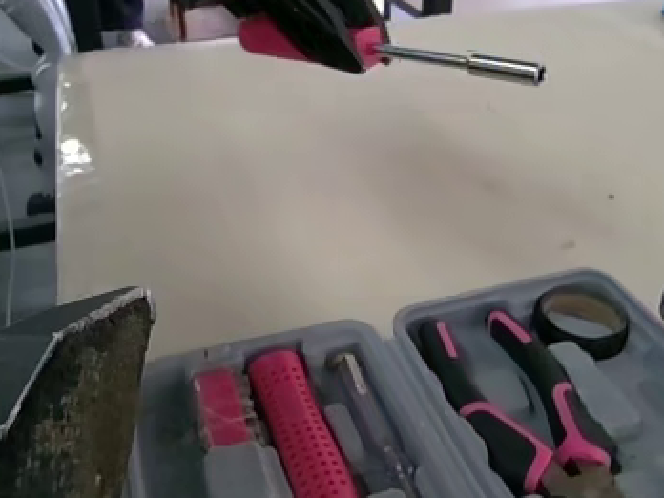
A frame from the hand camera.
Point x=357, y=14 sits 352 mm from the camera.
The depth of point x=386, y=233 is 437 mm.
The picture puts point x=411, y=464 at a depth of 281 mm.
Looking through the camera, point x=65, y=187 is about 505 mm away.
Comparing point x=260, y=420 with point x=71, y=264, the object at greater depth is point x=71, y=264.
Point x=638, y=392 appears at a camera distance of 308 mm.
